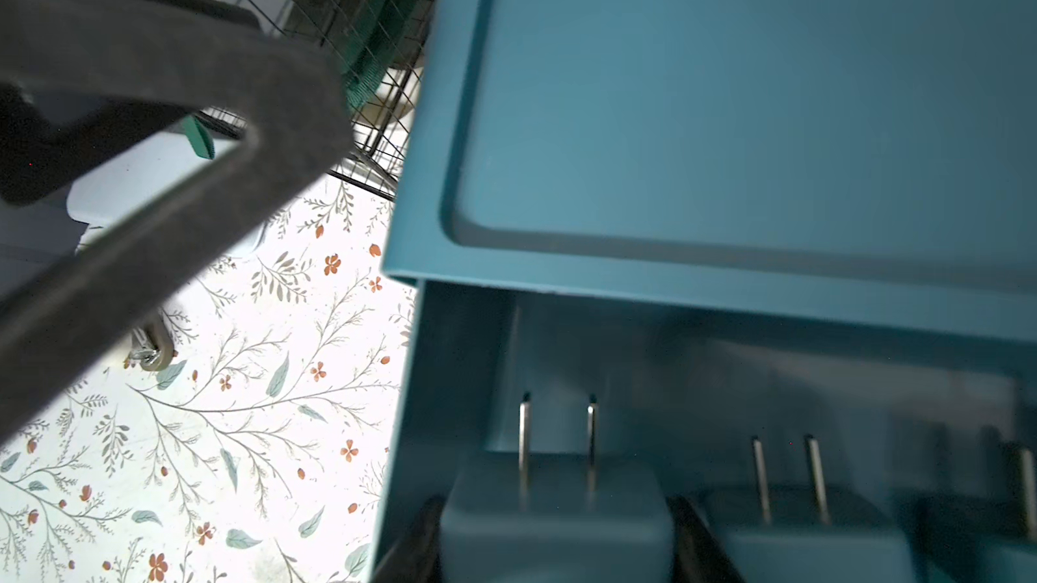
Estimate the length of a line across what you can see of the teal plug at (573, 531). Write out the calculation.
Actual size ~ 3.9 cm
Opposite edges: (441, 531), (673, 531)
Size in pixels = 673 - 441 = 232 px
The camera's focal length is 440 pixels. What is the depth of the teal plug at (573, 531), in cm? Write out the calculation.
Depth = focal length * actual size / size in pixels = 440 * 3.9 / 232 = 7.4 cm
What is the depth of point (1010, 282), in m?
0.062
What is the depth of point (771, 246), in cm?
6.7
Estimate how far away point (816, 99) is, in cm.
7.1
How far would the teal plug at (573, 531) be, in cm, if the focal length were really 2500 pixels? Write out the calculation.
Depth = focal length * actual size / size in pixels = 2500 * 3.9 / 232 = 42.0 cm
